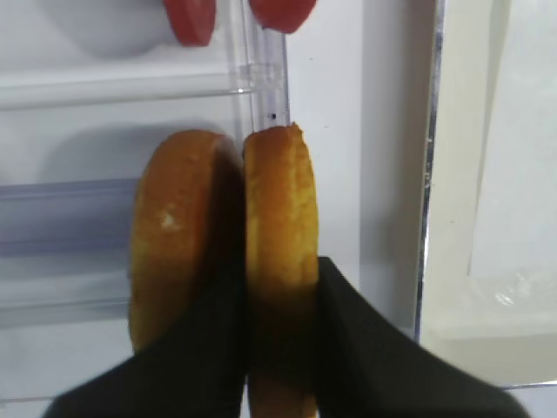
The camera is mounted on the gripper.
**Question:** Looking at this photo, what's the depth of the spot at pixel (x=504, y=185)?
1: 38.7 cm
2: 19.9 cm
3: 10.2 cm
4: 5.2 cm
**Answer:** 2: 19.9 cm

**Question:** Estimate how far from the lens the spot at pixel (x=309, y=122) is.
1: 18.9 cm
2: 41.2 cm
**Answer:** 1: 18.9 cm

**Question:** What's the camera depth reading for the spot at pixel (x=408, y=320)?
1: 13.4 cm
2: 7.7 cm
3: 4.5 cm
4: 23.1 cm
**Answer:** 4: 23.1 cm

